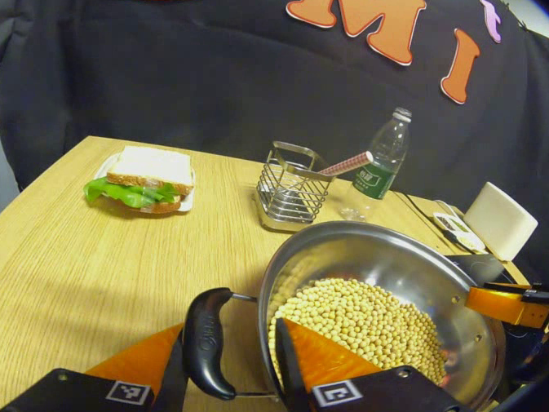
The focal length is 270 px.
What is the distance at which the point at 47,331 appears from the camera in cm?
11.1

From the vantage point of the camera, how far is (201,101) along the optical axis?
0.538m

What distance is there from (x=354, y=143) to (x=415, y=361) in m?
0.622

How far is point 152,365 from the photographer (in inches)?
3.29

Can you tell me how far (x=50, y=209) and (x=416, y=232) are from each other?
62.3cm

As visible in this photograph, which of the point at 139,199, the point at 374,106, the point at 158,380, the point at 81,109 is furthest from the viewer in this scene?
the point at 374,106

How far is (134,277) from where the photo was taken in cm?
19.5

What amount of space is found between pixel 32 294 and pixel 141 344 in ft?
0.416

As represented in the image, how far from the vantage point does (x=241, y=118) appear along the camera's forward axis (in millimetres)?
581

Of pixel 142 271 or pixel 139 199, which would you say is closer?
pixel 142 271

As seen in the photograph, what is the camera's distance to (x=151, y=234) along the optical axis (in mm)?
252

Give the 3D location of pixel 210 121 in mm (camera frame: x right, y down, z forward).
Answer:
(-145, -228, 572)

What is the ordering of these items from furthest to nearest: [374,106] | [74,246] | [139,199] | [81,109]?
[374,106] > [81,109] > [139,199] > [74,246]

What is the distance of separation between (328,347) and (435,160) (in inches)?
35.27

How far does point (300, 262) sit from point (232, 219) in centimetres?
15.0

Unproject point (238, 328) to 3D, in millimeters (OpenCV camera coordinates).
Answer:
(-25, 113, 189)

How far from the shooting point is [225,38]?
45.3 cm

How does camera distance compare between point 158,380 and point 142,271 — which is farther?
point 142,271

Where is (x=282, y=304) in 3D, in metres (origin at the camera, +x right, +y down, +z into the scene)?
(0.009, 0.093, 0.205)

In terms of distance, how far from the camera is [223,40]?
0.455 m

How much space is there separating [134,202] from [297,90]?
0.485 m

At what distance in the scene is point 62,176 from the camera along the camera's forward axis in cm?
26.7

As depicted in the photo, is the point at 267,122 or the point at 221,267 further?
the point at 267,122
